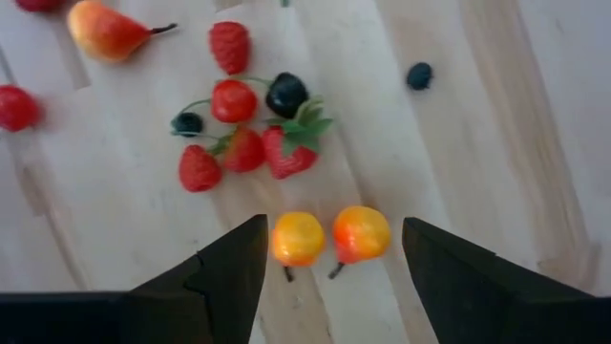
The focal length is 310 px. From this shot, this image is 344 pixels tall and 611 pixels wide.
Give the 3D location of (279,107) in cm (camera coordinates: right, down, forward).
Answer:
(-1.6, -3.7, 16.8)

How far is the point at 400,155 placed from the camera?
185 mm

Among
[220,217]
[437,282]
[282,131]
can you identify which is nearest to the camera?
[437,282]

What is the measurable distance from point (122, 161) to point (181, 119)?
0.157ft

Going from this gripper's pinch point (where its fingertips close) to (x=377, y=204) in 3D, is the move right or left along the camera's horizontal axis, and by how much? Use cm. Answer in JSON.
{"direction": "right", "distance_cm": 3.2}

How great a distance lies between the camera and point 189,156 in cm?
17.4

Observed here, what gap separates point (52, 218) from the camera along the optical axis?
19.1 cm

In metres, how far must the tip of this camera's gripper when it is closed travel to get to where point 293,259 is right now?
0.064

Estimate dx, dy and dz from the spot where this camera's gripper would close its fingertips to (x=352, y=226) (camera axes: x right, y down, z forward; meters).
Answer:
(0.014, 0.009, 0.058)

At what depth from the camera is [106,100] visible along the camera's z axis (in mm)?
186

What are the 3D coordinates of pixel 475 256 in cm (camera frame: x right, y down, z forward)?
(4.0, 2.0, 7.4)

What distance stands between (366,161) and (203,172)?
0.094 meters

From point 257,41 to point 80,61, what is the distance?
0.108m

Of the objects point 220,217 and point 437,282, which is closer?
point 437,282

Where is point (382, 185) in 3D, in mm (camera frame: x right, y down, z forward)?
(45, 6, 187)

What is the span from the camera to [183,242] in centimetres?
19.1

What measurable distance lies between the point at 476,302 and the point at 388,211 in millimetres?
122

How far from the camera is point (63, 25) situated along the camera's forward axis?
0.599 ft

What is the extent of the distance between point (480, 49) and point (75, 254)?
0.277 metres

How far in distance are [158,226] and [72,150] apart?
70mm

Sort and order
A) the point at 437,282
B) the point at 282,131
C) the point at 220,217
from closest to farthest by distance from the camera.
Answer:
the point at 437,282, the point at 282,131, the point at 220,217

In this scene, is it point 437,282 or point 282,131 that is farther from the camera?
point 282,131

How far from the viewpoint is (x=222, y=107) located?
167mm

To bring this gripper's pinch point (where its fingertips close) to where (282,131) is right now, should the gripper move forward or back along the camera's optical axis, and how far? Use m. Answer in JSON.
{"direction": "forward", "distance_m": 0.051}

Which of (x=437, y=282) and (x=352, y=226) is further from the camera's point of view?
(x=352, y=226)

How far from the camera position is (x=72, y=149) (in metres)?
0.188

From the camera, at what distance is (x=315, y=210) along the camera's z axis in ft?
0.617
